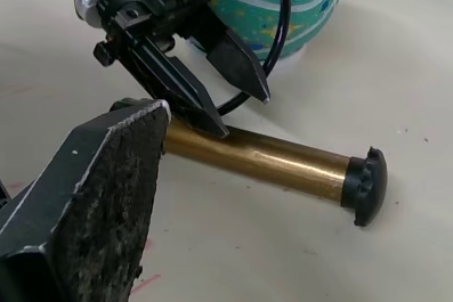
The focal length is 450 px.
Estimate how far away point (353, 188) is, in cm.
26.0
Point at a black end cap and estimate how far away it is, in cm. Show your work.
Position in the image: (366, 177)
Endpoints: (357, 224), (372, 147)
Size in pixels = √((372 - 357)² + (224 - 147)²) = 78 px
True size ≈ 4.6 cm
Depth = focal length × true size / size in pixels = 450 × 4.6 / 78 = 26.5 cm
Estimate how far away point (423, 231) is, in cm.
26.6
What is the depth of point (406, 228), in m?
0.268
